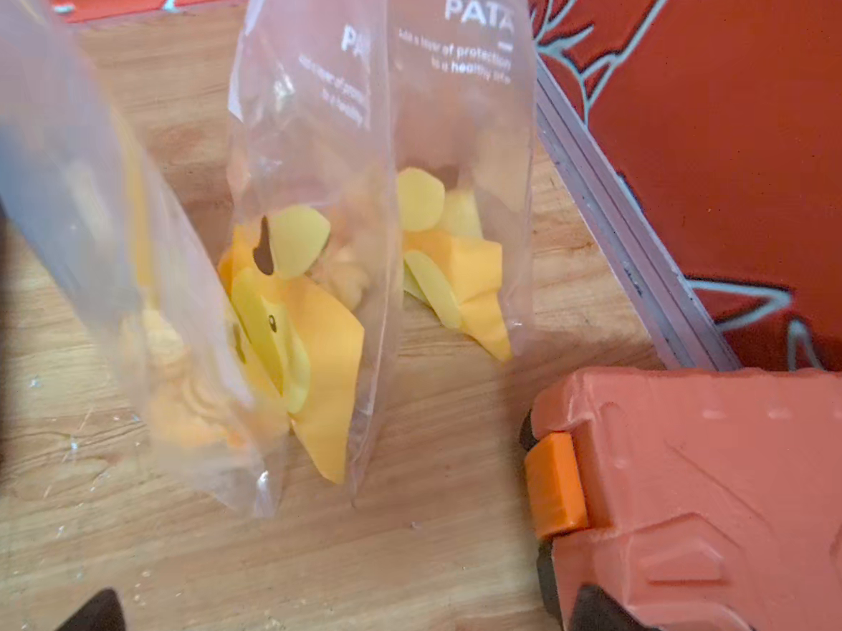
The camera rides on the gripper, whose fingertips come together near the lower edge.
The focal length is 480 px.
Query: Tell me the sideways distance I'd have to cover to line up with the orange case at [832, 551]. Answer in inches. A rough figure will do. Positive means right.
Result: 7
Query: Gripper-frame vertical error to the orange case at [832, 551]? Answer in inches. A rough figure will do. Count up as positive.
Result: -2
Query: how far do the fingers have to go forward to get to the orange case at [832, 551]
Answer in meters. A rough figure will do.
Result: 0.06
